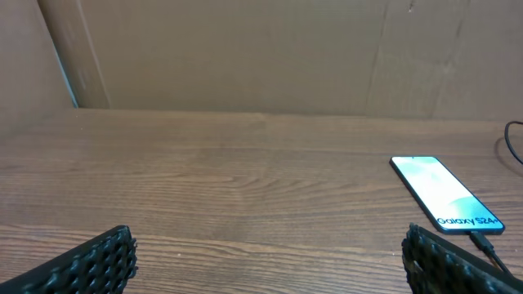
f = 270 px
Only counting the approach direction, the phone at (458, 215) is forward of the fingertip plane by 18.2 cm.
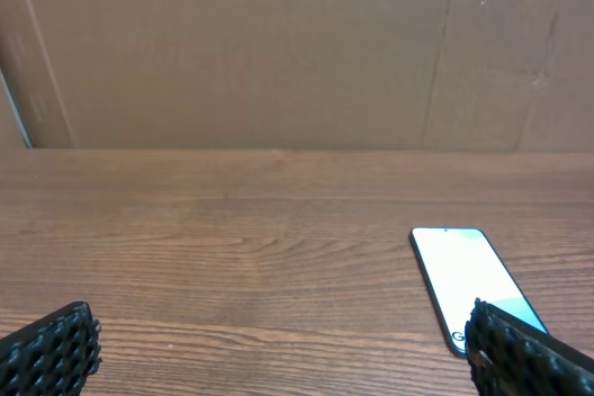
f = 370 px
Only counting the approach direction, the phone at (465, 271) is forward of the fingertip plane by 19.7 cm.
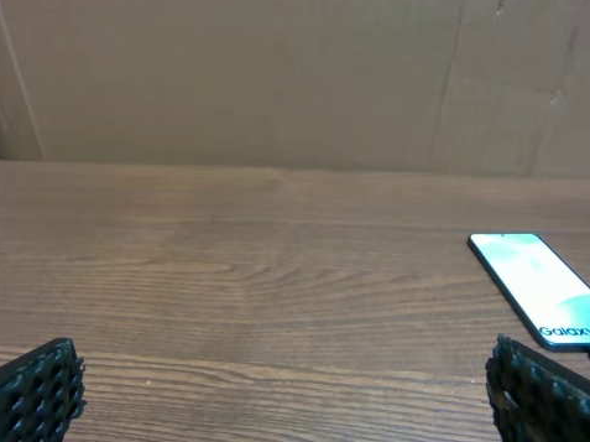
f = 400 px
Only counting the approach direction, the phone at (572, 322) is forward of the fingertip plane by 18.2 cm.
